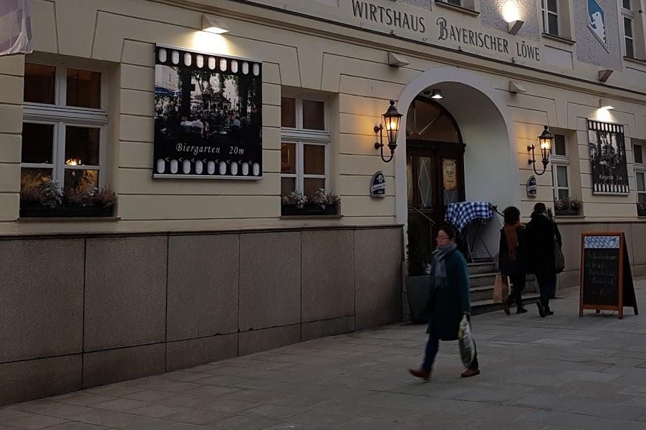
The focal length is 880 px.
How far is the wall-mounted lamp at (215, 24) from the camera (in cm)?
1080.5
